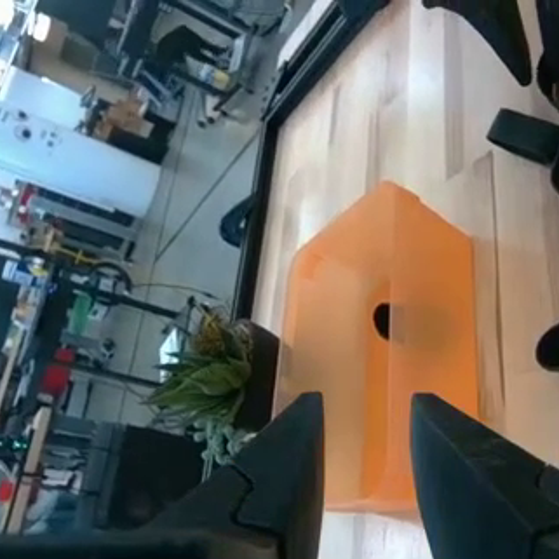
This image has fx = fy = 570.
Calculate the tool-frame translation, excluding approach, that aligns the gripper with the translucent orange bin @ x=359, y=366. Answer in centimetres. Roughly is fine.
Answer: right 2 centimetres, down 12 centimetres
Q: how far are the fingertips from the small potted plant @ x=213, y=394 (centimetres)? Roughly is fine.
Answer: 34 centimetres
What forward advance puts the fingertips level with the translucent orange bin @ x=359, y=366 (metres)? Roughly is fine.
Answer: 0.28 metres
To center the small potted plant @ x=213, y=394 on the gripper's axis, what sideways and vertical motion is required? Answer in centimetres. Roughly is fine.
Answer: left 9 centimetres, down 15 centimetres
